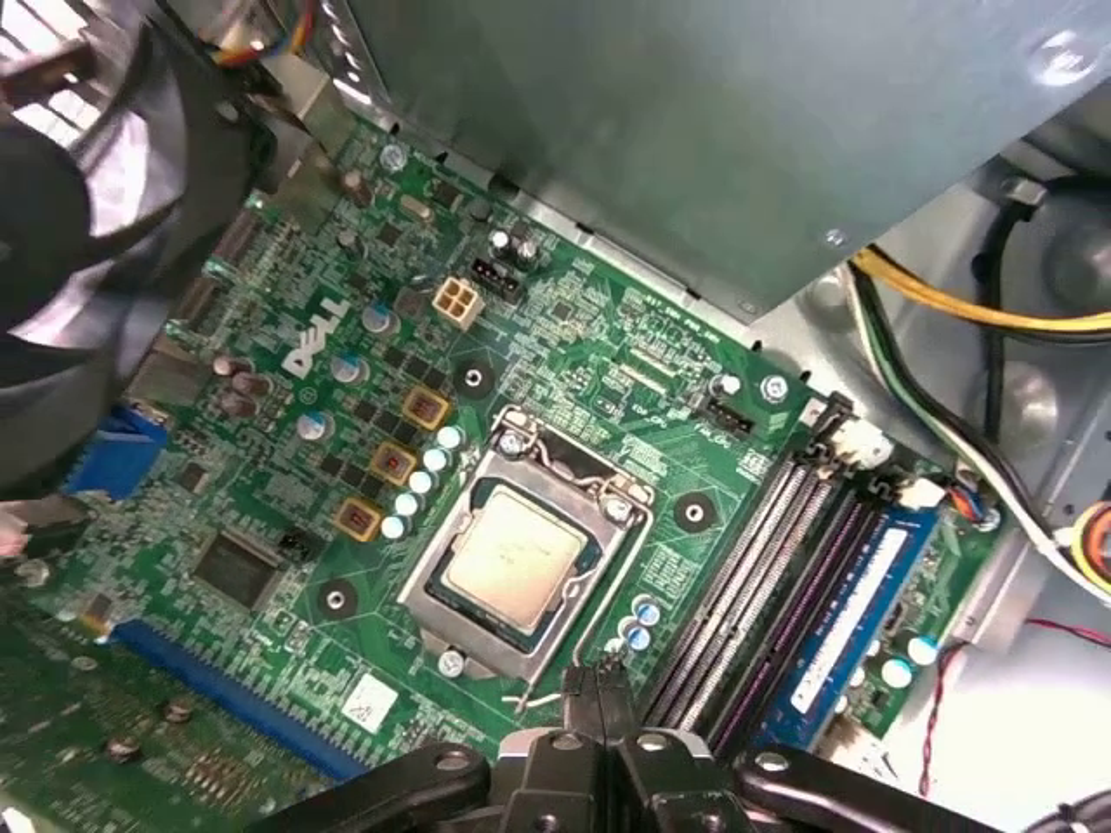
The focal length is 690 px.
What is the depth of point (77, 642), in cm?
17.7
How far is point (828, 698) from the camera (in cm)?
17.1
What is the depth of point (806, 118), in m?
0.112
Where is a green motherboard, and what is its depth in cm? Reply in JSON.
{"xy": [236, 550], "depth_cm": 19.9}
